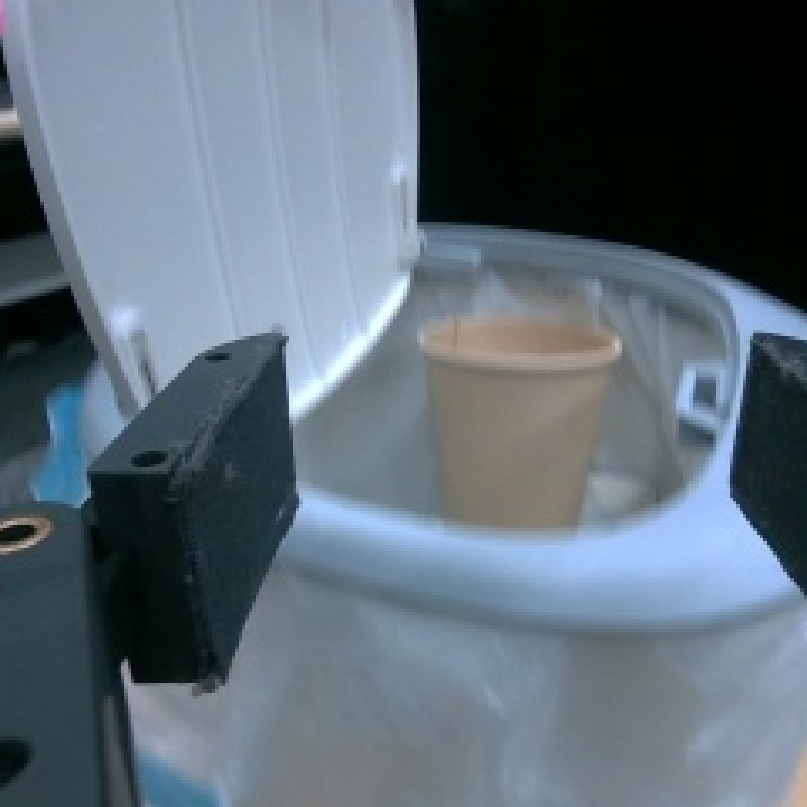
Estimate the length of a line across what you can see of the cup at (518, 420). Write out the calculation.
Actual size ≈ 6.2 cm
Opposite edges: (432, 420), (603, 420)
Size in pixels = 603 - 432 = 171 px
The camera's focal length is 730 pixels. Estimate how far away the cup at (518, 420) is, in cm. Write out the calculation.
Distance = focal length × actual size / size in pixels = 730 × 6.2 / 171 = 26.5 cm
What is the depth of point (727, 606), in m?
0.135
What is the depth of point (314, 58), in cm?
21.8
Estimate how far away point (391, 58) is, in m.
0.259
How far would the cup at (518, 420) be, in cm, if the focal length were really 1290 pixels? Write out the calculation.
Distance = focal length × actual size / size in pixels = 1290 × 6.2 / 171 = 46.8 cm
